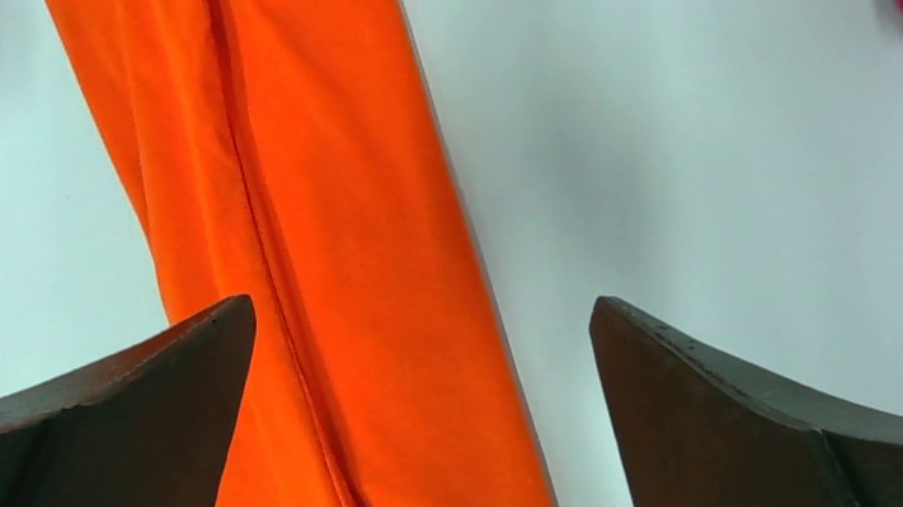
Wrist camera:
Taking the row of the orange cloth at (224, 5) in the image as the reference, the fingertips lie below it.
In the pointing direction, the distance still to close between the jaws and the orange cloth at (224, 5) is 0.181 m.
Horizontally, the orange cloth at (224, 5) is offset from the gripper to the left.
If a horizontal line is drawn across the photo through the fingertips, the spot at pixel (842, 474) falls below it.
